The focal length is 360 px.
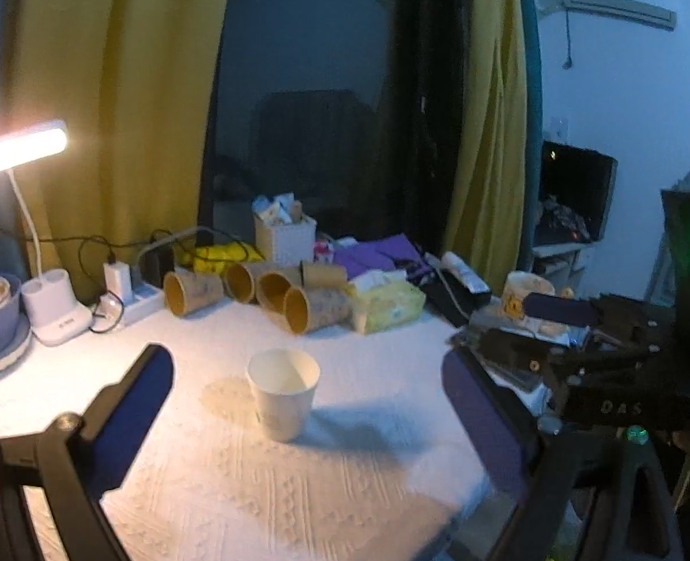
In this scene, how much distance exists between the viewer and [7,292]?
31.7 centimetres

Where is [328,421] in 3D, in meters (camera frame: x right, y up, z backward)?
(-0.016, -0.161, -0.381)

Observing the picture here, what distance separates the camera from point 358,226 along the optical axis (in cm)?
126.0

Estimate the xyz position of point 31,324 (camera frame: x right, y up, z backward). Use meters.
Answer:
(-0.479, -0.081, -0.384)

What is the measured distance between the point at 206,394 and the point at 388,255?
0.509 meters

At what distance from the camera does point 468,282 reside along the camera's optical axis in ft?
2.163

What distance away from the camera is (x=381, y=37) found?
105.2 cm

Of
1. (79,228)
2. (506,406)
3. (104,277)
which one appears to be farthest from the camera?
(104,277)

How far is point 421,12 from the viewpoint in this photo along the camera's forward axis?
99.8cm

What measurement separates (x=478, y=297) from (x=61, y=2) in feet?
2.828

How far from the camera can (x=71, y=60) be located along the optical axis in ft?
1.034

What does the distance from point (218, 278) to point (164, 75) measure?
13.96 inches

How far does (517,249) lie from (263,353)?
114.3 centimetres

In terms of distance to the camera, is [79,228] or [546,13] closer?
[79,228]

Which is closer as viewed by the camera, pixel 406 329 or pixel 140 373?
pixel 140 373

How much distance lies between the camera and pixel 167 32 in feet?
1.278

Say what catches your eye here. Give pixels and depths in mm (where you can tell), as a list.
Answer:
- white paper cup (283, 393)
- tablecloth (308, 504): 277 mm

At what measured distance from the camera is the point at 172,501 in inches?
9.67
